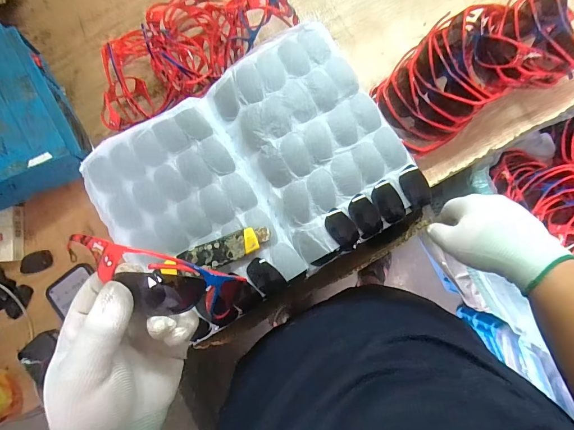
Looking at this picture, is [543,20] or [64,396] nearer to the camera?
[64,396]

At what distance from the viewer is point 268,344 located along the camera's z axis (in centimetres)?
37.1

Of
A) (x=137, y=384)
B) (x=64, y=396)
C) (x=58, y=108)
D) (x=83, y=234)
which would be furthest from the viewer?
(x=83, y=234)

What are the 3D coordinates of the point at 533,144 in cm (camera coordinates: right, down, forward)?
(48.6, -13.9, 65.6)

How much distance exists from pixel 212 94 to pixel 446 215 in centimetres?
34.5

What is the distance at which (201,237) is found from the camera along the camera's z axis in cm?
43.6

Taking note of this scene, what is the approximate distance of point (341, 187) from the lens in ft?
1.430

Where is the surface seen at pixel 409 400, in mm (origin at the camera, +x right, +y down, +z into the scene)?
(81, 123, 220)

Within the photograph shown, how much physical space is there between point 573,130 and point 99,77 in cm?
85.1

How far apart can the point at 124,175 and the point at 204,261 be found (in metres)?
0.164

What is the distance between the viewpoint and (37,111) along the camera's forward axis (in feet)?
1.558

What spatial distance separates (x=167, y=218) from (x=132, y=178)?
0.073 metres

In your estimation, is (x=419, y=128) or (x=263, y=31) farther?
(x=263, y=31)

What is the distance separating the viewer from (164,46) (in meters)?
0.476

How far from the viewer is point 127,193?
0.443 meters

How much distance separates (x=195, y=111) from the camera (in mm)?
443

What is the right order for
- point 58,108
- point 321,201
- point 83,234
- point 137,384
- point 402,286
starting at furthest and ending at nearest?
point 402,286 → point 83,234 → point 58,108 → point 321,201 → point 137,384

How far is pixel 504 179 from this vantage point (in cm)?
58.5

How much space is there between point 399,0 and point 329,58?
227 mm

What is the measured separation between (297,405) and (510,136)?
0.524m

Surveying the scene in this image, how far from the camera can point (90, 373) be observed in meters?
0.190

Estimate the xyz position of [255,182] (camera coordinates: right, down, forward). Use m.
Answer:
(-0.043, -0.045, 0.459)

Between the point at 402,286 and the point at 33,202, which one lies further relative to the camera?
the point at 402,286
